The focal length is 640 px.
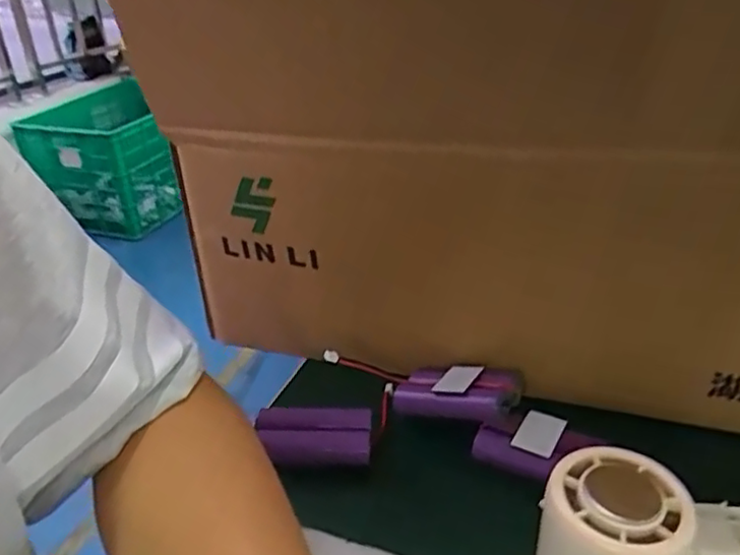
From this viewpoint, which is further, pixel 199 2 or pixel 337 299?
pixel 337 299

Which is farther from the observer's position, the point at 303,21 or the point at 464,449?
the point at 464,449

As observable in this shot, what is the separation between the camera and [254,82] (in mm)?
336

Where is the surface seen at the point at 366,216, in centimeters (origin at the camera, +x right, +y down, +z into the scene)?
(-0.2, -3.3, 34.8)

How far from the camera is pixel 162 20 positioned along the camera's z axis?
12.80 inches

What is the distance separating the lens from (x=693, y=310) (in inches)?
12.13

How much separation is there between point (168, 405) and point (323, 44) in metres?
0.181

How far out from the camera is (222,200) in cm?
38.3

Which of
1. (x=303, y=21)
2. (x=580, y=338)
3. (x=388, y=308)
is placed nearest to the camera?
(x=303, y=21)

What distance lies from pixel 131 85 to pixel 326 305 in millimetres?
2539

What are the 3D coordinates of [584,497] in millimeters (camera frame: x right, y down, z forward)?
(86, 88, 255)

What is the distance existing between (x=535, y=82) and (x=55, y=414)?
23.3 centimetres

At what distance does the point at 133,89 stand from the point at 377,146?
8.502 feet

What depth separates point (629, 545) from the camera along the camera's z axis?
23.8 centimetres

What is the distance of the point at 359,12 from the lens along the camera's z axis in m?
0.277

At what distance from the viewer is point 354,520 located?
12.23 inches

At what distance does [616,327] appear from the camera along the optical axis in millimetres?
323

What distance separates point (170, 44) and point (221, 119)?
4.6 centimetres

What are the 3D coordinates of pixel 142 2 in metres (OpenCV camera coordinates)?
(-0.113, -0.137, 0.320)

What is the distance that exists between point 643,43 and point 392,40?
10.4cm

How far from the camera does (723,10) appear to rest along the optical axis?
20.4 cm

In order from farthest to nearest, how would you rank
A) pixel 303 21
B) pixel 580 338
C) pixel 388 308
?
pixel 388 308 → pixel 580 338 → pixel 303 21

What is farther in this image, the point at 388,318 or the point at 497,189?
the point at 388,318
